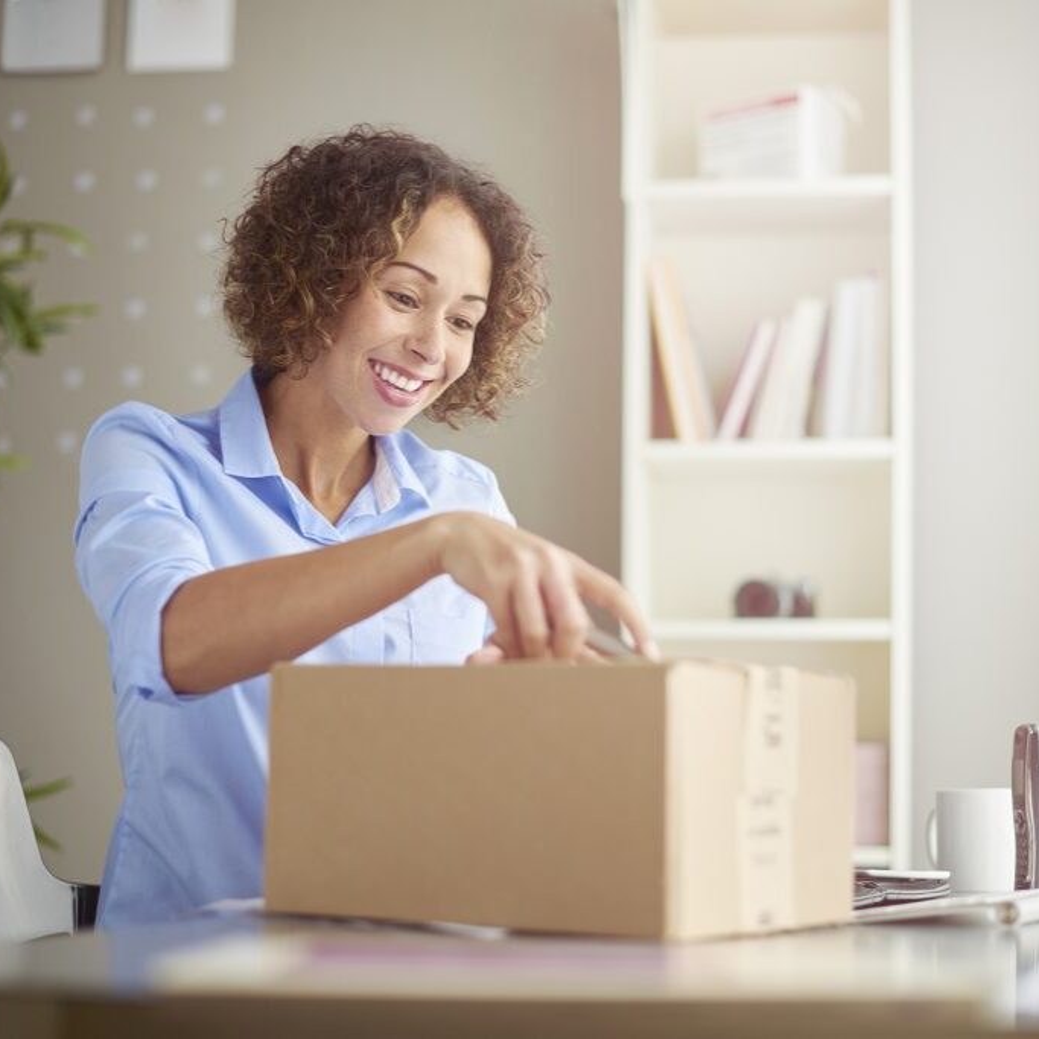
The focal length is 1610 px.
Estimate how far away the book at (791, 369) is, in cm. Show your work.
Endpoints: (802, 299), (773, 441)
Actual size ≈ 25.2 cm
Apparent size = √((802 − 773)² + (441 − 299)²) = 145 px
Distance from the camera = focal length × actual size ÷ apparent size = 1610 × 25.2 ÷ 145 = 279.8 cm
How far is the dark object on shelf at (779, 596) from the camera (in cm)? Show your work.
Endpoints: (732, 598), (816, 598)
Actual size ≈ 14.7 cm
Apparent size = 816 − 732 = 84 px
Distance from the camera = focal length × actual size ÷ apparent size = 1610 × 14.7 ÷ 84 = 281.8 cm
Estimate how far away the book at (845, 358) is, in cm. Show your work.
Endpoints: (850, 277), (849, 438)
Actual size ≈ 27.8 cm
Apparent size = √((850 − 849)² + (438 − 277)²) = 161 px
Distance from the camera = focal length × actual size ÷ apparent size = 1610 × 27.8 ÷ 161 = 278.0 cm
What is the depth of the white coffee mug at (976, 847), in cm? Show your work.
Endpoints: (971, 788), (971, 893)
Actual size ≈ 8.9 cm
Apparent size = 893 − 788 = 105 px
Distance from the camera = focal length × actual size ÷ apparent size = 1610 × 8.9 ÷ 105 = 136.5 cm
